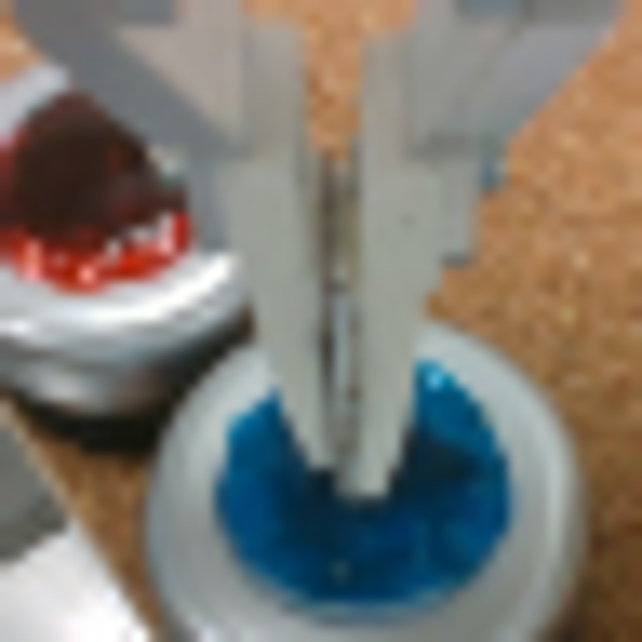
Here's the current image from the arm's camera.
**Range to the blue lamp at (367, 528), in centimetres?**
19.6 cm.

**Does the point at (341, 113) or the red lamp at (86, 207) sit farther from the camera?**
The point at (341, 113).

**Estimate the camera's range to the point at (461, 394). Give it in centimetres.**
21.0 cm.

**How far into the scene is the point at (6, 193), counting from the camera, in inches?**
9.6 in.

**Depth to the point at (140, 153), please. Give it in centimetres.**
24.4 cm.

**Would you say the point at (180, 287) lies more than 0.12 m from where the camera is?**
Yep.

